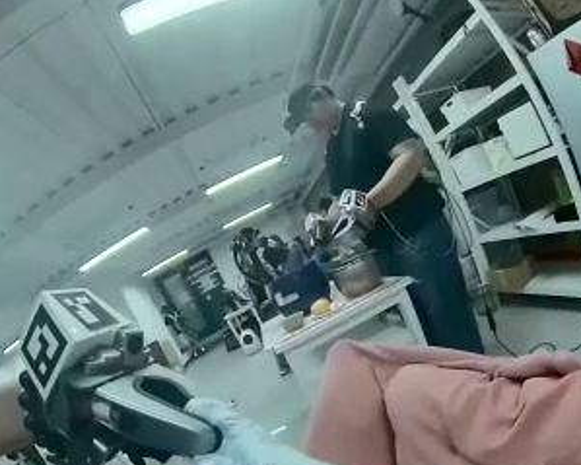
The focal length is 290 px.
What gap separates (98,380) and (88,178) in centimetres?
329.9

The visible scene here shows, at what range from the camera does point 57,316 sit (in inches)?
7.50

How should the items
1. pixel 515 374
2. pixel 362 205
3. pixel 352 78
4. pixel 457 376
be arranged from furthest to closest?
pixel 352 78 > pixel 362 205 > pixel 457 376 > pixel 515 374

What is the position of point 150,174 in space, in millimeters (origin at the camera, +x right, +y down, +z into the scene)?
(-1709, -786, 3558)

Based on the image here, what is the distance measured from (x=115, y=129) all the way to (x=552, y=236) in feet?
12.20

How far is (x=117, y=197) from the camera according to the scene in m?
3.51

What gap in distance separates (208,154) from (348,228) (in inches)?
127.70

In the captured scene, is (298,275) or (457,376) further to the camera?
(298,275)

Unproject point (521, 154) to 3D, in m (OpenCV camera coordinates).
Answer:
(1.389, -0.562, 1.593)

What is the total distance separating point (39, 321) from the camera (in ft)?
0.63

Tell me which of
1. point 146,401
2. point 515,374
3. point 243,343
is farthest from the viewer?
point 243,343

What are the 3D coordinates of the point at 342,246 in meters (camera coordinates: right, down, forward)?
(0.221, 0.053, 1.244)

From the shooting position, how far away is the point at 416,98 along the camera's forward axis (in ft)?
7.65

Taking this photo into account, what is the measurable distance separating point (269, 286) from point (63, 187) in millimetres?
2751

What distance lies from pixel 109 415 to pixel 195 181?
462.8 cm

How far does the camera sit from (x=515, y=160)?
167.6 cm

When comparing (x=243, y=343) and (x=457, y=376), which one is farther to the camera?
(x=243, y=343)

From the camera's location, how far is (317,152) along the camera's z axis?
5.19 m

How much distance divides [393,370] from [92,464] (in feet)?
1.30

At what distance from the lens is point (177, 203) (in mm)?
4603

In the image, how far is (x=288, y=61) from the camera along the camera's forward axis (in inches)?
119.08

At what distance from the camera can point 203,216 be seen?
492.9 centimetres

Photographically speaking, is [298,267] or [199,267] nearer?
[298,267]
